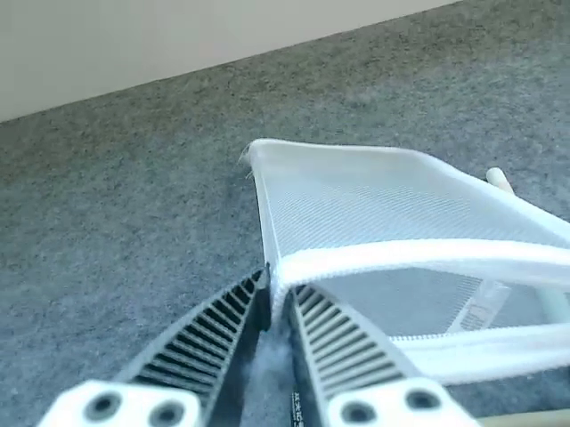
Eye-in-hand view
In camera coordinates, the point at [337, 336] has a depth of ninety-five millimetres.
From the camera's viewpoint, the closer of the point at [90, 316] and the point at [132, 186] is the point at [90, 316].
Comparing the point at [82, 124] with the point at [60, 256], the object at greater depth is the point at [82, 124].
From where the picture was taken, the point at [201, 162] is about three hundred seventy-three millimetres away.
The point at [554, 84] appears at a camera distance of three hundred forty-six millimetres.
